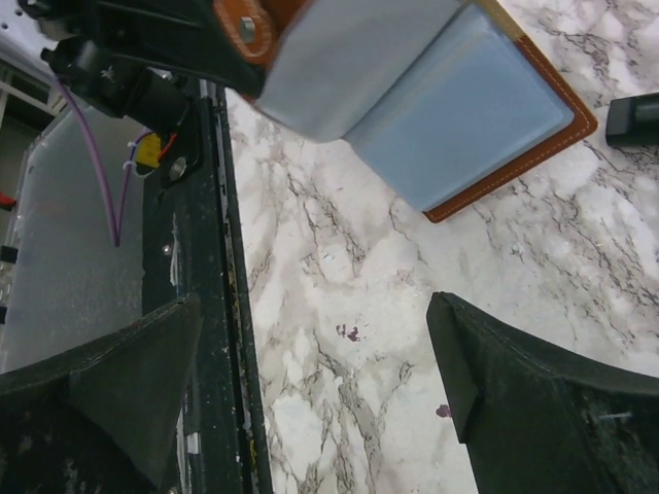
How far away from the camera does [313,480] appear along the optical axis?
27.0cm

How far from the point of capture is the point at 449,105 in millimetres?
188

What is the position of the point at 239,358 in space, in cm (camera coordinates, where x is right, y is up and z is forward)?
(-8.1, -9.4, 34.8)

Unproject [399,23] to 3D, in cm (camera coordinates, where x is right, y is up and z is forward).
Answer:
(2.7, 9.2, 16.2)

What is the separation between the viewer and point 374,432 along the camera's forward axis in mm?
256

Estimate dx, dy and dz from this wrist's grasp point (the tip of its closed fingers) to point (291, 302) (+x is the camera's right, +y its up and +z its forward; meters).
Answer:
(-0.027, -0.023, 0.178)

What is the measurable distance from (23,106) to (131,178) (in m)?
2.58

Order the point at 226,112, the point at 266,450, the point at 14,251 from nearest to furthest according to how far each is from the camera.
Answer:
the point at 266,450 → the point at 226,112 → the point at 14,251

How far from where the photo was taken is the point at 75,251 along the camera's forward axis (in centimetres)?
59.1

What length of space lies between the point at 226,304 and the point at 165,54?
0.23m

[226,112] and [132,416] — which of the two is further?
[226,112]

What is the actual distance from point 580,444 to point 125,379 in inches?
3.69

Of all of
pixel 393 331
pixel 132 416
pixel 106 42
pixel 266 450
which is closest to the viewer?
pixel 132 416

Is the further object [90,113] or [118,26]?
[90,113]

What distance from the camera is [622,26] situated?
24.4 cm

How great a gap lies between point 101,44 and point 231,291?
9.35 inches

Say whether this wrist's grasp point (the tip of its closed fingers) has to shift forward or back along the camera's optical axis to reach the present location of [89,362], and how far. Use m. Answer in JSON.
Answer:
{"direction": "back", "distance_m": 0.064}

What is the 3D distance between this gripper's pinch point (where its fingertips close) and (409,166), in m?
0.11

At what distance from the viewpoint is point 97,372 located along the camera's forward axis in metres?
0.08

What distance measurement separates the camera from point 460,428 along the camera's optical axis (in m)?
0.12

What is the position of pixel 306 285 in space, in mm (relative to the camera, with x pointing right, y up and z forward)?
(-21, -28, 324)

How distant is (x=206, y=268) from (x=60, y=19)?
0.839ft

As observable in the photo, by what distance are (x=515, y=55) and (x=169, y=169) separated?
427 millimetres

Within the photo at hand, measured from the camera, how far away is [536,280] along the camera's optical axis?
22.9cm

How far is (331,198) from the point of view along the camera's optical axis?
0.34m

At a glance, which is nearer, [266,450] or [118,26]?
[118,26]

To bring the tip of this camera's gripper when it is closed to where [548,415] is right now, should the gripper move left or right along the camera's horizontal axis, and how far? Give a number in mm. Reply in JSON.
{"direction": "right", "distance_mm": 44}
